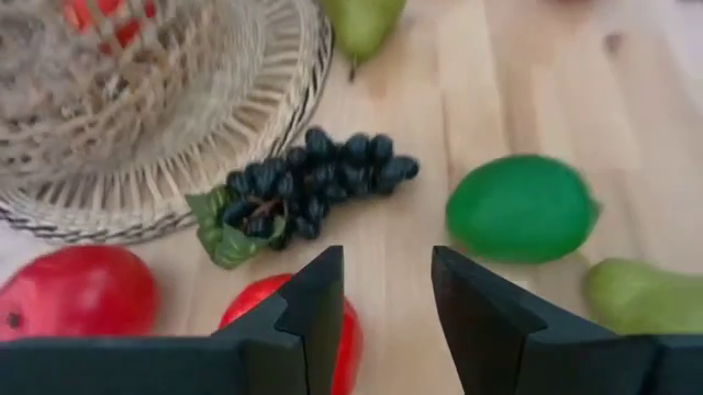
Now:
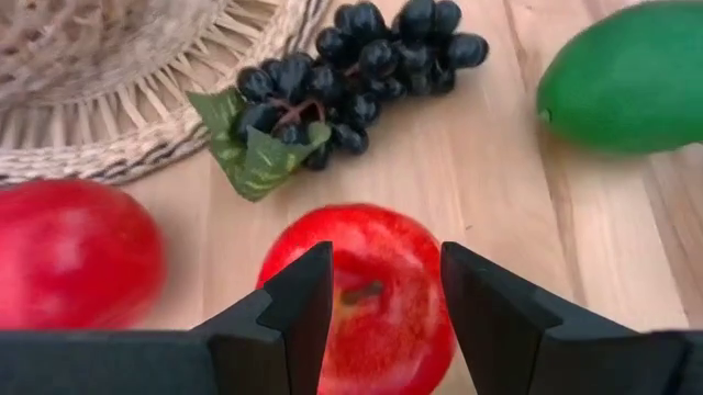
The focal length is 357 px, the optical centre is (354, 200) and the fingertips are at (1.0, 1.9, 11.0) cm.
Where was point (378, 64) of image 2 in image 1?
[324, 181]
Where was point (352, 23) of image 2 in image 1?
[310, 148]
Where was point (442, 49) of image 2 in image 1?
[378, 169]
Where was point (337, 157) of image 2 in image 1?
[296, 240]
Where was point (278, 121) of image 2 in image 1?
[252, 212]
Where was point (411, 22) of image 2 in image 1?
[352, 152]
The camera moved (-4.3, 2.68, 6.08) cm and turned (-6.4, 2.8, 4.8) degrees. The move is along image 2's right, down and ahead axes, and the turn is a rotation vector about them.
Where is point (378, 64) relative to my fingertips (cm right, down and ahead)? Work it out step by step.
Match in image 1: (324, 181)
Lens distortion: small
With the camera's turn undone = (324, 181) rotated by (6.4, -2.8, -4.8) degrees = (303, 144)
Shift in y = 144 - 64 = 80 px
Pixels from centre = 144 - 200 = -56 px
Depth = (focal length * move down - pixels from centre * move ahead) / shift = (357 * 2.68 - (-56) * 6.08) / 80 = (956.76 - (-340.48)) / 80 = 1297.24 / 80 = 16.2 cm
Right of the camera = (x - centre x) * depth / focal length = (378 - 354) * 16.2 / 357 = 1.1 cm
Down from the camera = (y - centre y) * depth / focal length = (64 - 200) * 16.2 / 357 = -6.2 cm
Offset = (right, down, depth) - fingertips = (1.1, -6.2, 16.2) - (1.0, 1.9, 11.0) = (0.1, -8.1, 5.2) cm
Between the fingers? no
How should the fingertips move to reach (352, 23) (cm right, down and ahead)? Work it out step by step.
Match in image 1: (310, 148)
Lens distortion: small
With the camera's turn undone = (310, 148) rotated by (6.4, -2.8, -4.8) degrees = (285, 111)
Shift in y = 111 - 23 = 88 px
Pixels from centre = 111 - 200 = -89 px
Depth = (focal length * move down - pixels from centre * move ahead) / shift = (357 * 2.68 - (-89) * 6.08) / 88 = (956.76 - (-541.12)) / 88 = 1497.88 / 88 = 17.0 cm
Right of the camera = (x - centre x) * depth / focal length = (352 - 354) * 17.0 / 357 = -0.1 cm
Down from the camera = (y - centre y) * depth / focal length = (23 - 200) * 17.0 / 357 = -8.4 cm
Offset = (right, down, depth) - fingertips = (-0.1, -8.4, 17.0) - (1.0, 1.9, 11.0) = (-1.1, -10.3, 6.0) cm
Between the fingers? no
